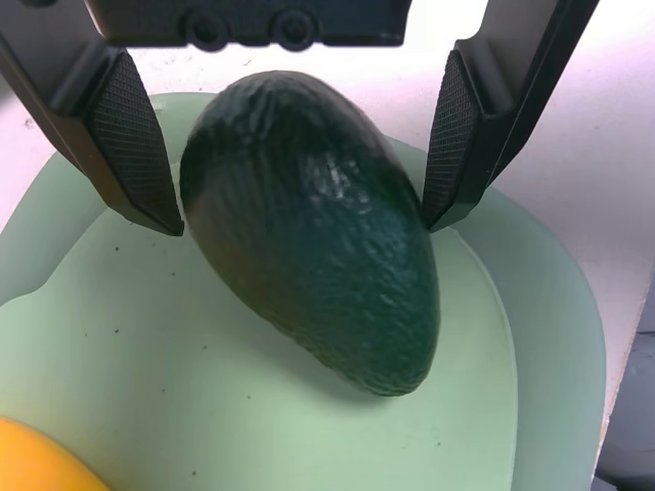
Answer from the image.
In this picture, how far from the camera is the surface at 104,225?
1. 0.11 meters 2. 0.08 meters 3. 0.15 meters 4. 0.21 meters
3. 0.15 meters
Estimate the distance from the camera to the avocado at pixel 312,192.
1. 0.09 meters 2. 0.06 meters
1. 0.09 meters
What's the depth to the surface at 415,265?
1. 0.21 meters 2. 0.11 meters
2. 0.11 meters
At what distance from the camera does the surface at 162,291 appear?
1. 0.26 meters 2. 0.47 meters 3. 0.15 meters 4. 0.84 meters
3. 0.15 meters
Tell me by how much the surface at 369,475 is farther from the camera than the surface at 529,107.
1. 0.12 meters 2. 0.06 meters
2. 0.06 meters
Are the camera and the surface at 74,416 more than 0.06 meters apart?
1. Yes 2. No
1. Yes
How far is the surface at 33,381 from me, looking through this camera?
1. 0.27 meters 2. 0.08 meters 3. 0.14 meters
3. 0.14 meters
